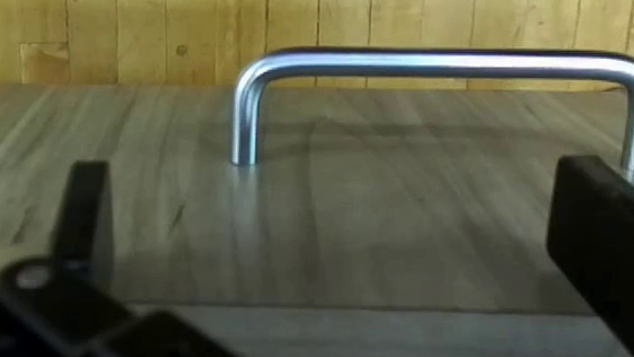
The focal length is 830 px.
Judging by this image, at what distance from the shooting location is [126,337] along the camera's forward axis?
95mm

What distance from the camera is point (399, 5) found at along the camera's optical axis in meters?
0.902

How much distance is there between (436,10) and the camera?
0.913m

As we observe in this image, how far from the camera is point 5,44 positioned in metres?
0.841

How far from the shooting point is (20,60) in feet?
2.793

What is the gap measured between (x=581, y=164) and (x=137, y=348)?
0.097 metres

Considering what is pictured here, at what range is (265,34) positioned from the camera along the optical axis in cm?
88.7

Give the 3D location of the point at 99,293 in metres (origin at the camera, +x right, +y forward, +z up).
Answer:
(-0.029, 0.110, -0.016)

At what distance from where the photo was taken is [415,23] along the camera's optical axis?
0.913 m

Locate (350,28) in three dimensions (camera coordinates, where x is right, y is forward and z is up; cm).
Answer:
(3.4, 90.3, 16.2)

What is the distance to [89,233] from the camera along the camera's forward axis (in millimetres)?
128

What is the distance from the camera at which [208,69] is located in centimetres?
89.0

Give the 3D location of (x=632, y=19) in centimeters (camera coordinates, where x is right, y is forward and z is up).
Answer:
(33.3, 95.0, 17.3)
